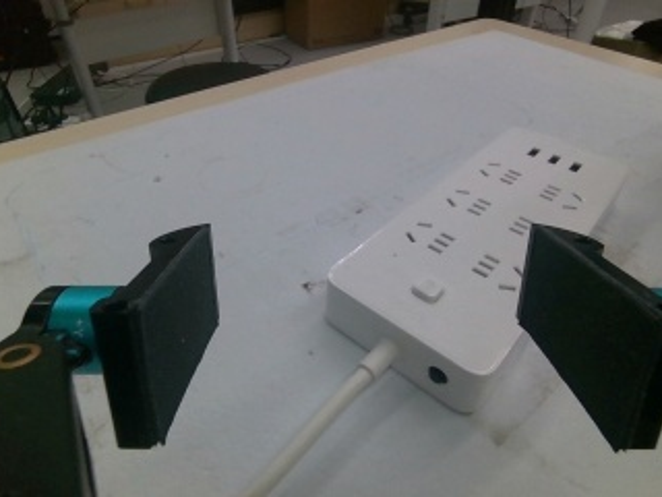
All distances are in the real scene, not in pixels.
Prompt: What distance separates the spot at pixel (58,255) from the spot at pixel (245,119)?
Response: 20.1 centimeters

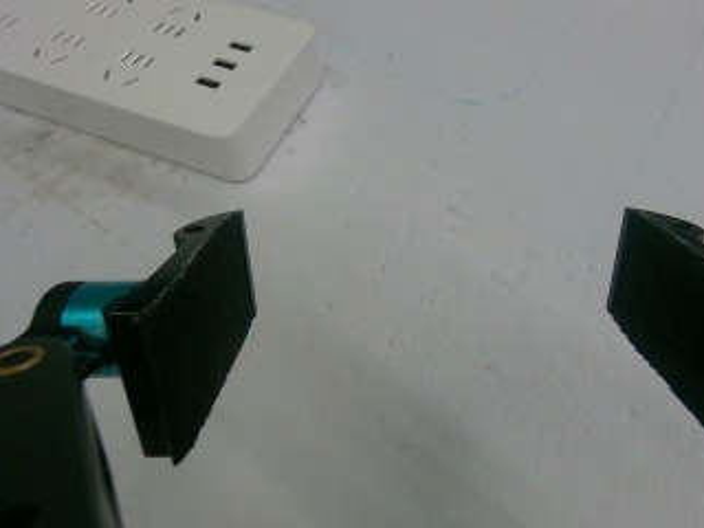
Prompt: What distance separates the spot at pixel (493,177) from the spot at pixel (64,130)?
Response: 21.8 centimeters

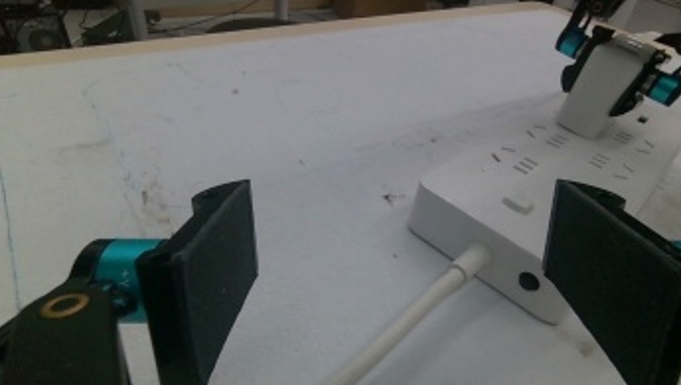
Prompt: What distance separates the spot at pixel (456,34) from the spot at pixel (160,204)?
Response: 38.7 centimeters

